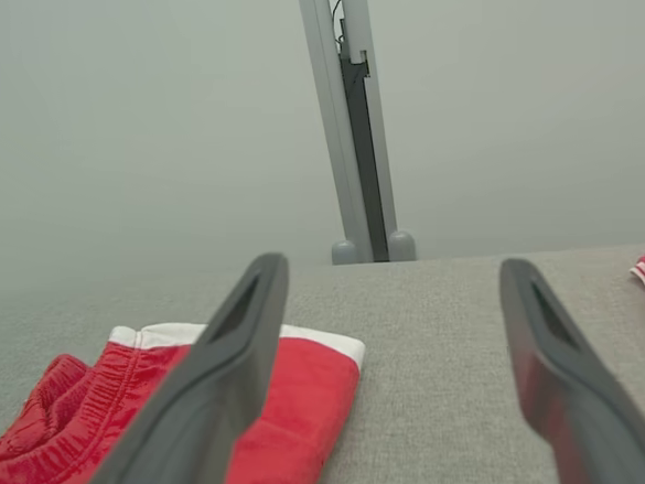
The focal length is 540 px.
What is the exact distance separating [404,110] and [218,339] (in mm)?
707

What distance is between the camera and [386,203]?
0.818 m

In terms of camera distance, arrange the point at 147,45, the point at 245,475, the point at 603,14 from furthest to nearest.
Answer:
the point at 147,45 > the point at 603,14 > the point at 245,475

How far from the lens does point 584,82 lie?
68.2 cm

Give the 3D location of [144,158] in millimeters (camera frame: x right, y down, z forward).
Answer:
(-259, -122, 850)

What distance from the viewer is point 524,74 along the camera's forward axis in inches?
27.42

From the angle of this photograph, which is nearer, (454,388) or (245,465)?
(245,465)

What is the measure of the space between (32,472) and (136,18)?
0.676 m

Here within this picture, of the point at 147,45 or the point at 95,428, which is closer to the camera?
the point at 95,428

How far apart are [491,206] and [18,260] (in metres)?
0.787

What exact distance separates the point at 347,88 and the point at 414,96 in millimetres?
94

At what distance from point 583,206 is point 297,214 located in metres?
0.428

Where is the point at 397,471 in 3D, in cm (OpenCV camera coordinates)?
(3.3, 10.4, 23.3)

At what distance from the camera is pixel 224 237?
0.877m

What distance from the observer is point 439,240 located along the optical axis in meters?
0.822

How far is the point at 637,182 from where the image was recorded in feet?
2.347

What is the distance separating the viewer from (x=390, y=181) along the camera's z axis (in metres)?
0.799

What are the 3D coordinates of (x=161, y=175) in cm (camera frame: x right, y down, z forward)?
(-23.8, -9.7, 85.5)

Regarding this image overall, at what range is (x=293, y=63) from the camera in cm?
74.9

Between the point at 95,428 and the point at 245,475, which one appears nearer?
the point at 245,475

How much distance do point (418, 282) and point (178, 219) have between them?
21.94 inches

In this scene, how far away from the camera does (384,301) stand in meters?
0.386

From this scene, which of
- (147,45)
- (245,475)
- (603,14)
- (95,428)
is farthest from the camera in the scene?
(147,45)
